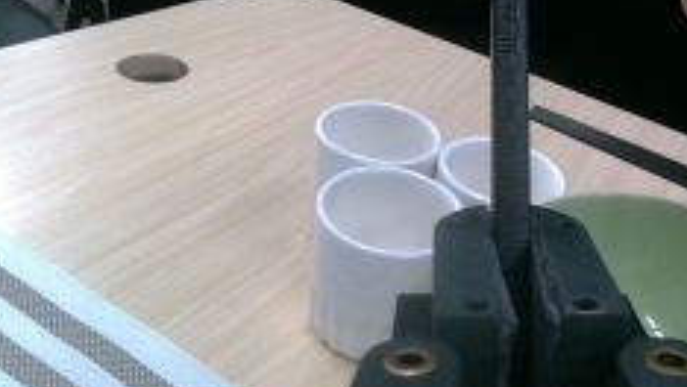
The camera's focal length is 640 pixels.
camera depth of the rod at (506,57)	0.104 metres
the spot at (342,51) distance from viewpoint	0.570 metres
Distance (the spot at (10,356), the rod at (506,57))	0.250 metres
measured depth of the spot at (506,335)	0.075 metres
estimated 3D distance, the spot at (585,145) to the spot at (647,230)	0.235 metres
